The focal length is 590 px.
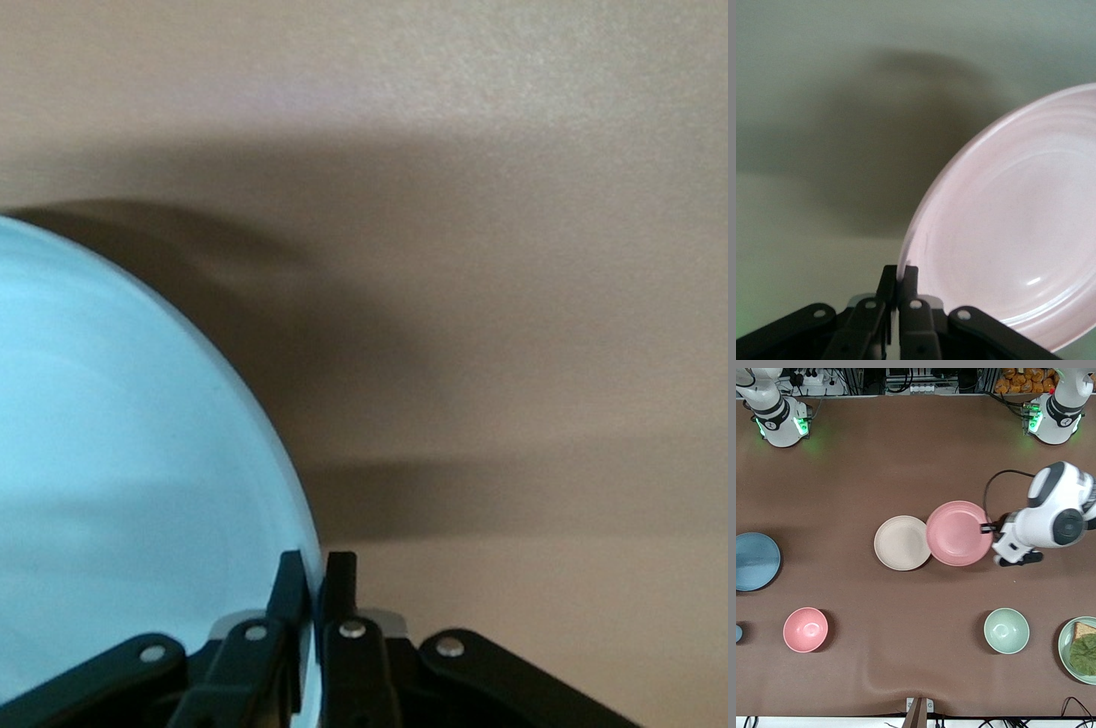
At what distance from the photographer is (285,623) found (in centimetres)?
12.3

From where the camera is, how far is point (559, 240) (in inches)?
6.15

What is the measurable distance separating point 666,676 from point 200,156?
8.95 inches

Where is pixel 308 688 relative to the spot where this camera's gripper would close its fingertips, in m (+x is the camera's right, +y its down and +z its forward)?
(-0.001, 0.016, -0.027)

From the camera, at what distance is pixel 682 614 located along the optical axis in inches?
7.70

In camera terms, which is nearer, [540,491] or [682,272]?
[682,272]

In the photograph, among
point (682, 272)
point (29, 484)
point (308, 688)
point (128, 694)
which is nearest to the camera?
point (128, 694)

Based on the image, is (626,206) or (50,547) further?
(50,547)

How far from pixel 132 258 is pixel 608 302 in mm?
133

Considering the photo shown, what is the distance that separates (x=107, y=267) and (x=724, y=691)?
0.803ft

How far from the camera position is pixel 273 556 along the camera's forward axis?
0.567 ft

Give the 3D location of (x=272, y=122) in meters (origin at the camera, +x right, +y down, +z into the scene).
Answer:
(-0.023, -0.062, 0.149)

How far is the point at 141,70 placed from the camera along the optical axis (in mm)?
146

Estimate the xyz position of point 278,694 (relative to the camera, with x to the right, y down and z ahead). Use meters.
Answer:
(-0.016, 0.062, 0.109)

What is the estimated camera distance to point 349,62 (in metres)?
0.143

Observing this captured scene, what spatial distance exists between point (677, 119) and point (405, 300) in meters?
0.081

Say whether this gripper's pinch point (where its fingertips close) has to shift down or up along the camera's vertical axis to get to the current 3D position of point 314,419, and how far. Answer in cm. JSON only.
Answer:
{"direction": "up", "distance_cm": 4.4}

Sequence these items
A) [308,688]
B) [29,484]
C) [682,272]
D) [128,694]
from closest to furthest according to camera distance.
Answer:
1. [128,694]
2. [308,688]
3. [682,272]
4. [29,484]

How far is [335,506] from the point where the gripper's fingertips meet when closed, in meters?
0.028

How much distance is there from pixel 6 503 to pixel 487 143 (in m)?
0.179

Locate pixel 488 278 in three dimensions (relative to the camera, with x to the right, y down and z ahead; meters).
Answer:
(0.034, -0.023, 0.160)

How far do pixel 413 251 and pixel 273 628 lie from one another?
0.324ft

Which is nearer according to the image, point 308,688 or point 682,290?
point 308,688

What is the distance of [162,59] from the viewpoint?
0.474 feet

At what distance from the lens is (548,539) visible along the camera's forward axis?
0.615ft

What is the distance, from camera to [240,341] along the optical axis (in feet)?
0.559

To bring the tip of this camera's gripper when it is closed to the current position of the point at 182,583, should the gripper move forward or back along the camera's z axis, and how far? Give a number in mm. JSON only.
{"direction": "forward", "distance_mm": 20}
